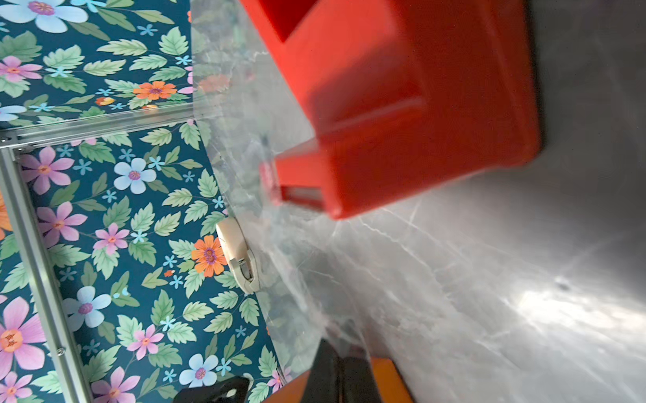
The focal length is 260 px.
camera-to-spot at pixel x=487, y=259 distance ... 0.102 m.
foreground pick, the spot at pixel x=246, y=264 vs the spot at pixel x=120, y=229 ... The spot at pixel x=246, y=264.
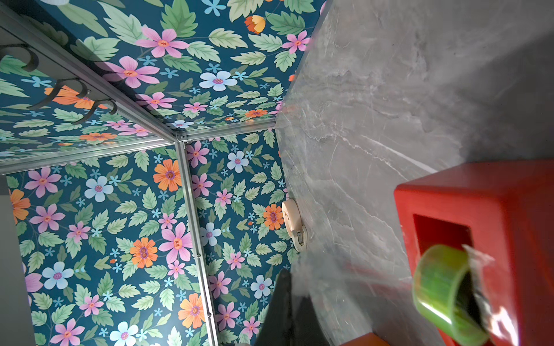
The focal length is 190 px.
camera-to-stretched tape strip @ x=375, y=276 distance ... 0.290 m.
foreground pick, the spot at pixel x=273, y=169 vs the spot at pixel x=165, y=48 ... The spot at pixel x=165, y=48.
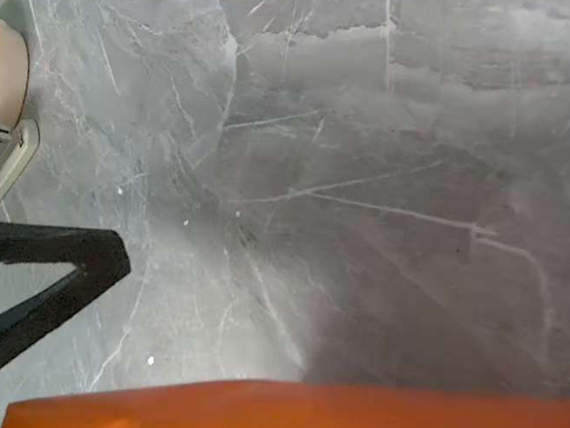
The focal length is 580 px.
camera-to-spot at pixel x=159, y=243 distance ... 0.322 m.
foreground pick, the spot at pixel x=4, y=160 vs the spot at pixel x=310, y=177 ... The spot at pixel x=310, y=177.
